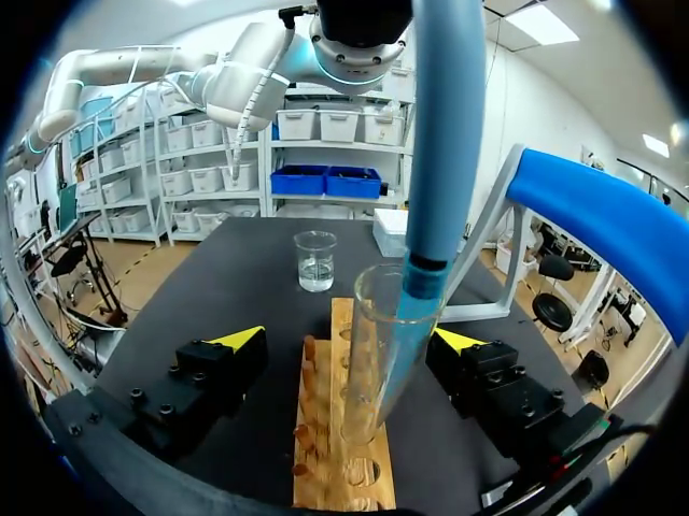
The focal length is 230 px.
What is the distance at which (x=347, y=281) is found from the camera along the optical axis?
0.398 metres

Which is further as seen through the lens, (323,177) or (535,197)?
(323,177)

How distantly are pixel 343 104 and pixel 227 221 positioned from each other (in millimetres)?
1715

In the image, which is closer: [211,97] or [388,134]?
[211,97]

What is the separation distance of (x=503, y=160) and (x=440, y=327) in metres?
2.761

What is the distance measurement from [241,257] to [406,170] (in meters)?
1.959

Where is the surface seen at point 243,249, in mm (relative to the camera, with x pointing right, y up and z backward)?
(-233, 3, -464)

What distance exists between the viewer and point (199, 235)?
185.5cm

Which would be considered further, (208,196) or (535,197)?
(208,196)

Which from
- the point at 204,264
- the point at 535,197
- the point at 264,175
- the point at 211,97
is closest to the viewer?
the point at 535,197

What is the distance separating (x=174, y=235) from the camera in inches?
73.13

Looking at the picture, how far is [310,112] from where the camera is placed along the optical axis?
4.465 feet

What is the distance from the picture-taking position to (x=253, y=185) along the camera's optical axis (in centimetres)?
178.9

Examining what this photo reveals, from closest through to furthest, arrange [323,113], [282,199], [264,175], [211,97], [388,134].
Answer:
[211,97] → [323,113] → [388,134] → [264,175] → [282,199]

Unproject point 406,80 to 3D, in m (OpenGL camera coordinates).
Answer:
(0.426, 1.281, -1.302)

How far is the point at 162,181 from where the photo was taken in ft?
5.130

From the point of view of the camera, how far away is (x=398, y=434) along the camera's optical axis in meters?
0.167

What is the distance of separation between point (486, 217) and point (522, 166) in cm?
8.2

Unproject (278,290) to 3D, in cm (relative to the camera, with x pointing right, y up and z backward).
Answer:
(-11.7, -6.5, -35.8)

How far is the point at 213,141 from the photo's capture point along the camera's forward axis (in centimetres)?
150.2

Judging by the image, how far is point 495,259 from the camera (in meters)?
2.154

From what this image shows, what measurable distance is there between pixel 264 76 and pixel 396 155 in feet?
7.047

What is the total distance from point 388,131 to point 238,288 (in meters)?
1.532
